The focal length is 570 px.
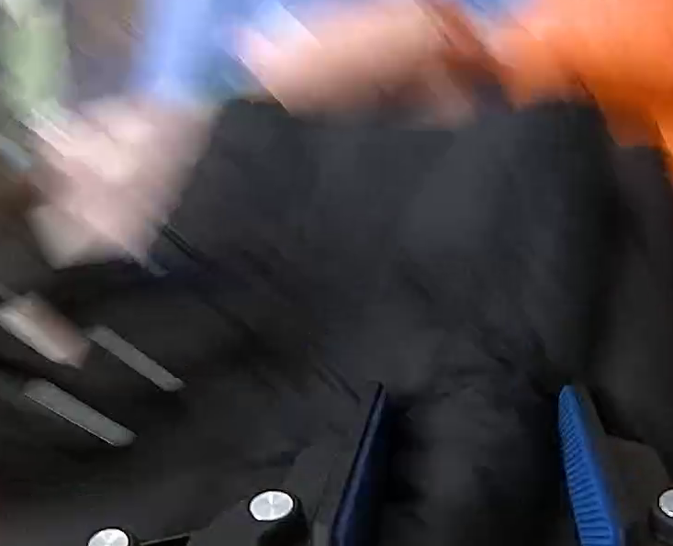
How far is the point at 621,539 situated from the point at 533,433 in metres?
0.035

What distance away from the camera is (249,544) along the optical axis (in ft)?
0.236

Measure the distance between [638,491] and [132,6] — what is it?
150.5 cm

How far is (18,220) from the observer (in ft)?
0.570

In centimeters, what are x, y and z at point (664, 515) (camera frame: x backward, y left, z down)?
(-6.5, -4.5, 3.6)

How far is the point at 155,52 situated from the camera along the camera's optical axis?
120.1cm

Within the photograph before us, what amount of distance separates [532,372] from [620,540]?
0.157ft

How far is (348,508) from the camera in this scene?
79 millimetres

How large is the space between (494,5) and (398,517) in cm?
103.1

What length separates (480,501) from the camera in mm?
86

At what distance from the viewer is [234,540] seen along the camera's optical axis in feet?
0.239

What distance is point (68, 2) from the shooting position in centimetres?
135.9

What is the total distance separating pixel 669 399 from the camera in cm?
9.8

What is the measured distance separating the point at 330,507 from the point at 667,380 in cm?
7.4

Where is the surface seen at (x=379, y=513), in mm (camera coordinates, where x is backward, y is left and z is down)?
(-89, -6, 40)

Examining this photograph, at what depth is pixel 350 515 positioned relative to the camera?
0.257ft

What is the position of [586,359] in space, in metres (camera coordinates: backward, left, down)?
(-0.108, -0.051, 0.018)
